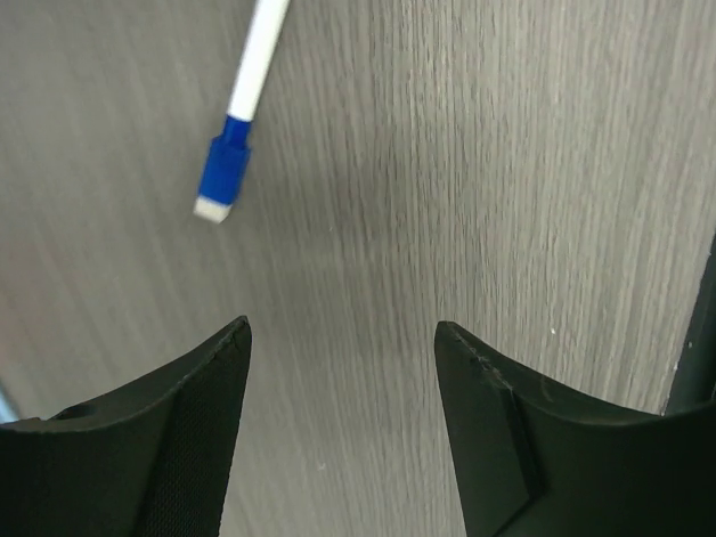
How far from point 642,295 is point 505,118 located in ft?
0.33

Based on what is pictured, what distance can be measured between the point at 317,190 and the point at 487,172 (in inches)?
2.60

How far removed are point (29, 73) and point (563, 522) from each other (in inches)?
8.37

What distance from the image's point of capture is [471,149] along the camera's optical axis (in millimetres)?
168

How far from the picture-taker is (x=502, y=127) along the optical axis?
0.16 metres

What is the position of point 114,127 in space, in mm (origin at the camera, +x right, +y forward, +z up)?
(-94, 171, 54)

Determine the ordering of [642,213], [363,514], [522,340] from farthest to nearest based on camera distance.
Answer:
[363,514], [522,340], [642,213]

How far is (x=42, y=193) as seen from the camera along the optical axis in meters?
0.18

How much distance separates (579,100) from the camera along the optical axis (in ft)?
0.52

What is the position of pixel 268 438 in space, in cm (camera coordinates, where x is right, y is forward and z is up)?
(-4.8, 24.0, -9.2)

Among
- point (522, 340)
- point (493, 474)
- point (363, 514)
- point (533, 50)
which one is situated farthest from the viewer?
point (363, 514)

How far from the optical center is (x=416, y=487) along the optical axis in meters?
0.25

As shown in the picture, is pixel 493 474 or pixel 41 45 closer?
pixel 493 474

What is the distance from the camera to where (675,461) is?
46 mm

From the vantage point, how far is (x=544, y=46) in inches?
5.95

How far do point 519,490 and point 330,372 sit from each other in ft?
0.48

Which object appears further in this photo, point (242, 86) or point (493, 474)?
point (242, 86)

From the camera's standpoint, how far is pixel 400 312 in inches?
7.90

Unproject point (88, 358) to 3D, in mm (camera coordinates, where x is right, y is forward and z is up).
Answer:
(-136, 223, -45)

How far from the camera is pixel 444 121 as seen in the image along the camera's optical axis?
16.4cm

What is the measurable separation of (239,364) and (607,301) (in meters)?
0.15

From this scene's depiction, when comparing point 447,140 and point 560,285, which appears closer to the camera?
point 447,140
